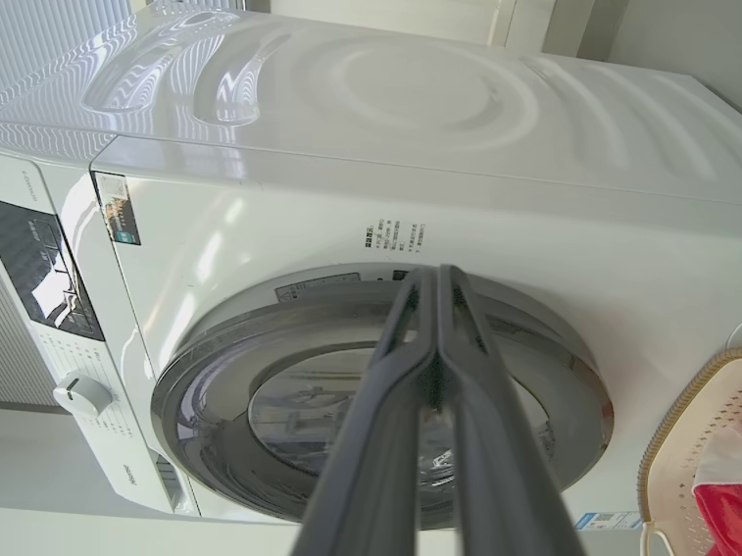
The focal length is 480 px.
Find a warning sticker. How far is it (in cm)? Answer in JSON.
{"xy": [114, 194], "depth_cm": 37.7}
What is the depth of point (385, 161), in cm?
43.9
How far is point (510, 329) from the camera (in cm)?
40.8
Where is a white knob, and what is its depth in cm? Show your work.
Pixel: (79, 392)
Edge pixels: (60, 381), (103, 410)
Size in the image = sqrt((103 - 60)^2 + (410 - 381)^2) = 52 px
Actual size ≈ 5.3 cm
Distance = focal length * actual size / size in the image = 480 * 5.3 / 52 = 48.9 cm
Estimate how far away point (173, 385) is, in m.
0.427
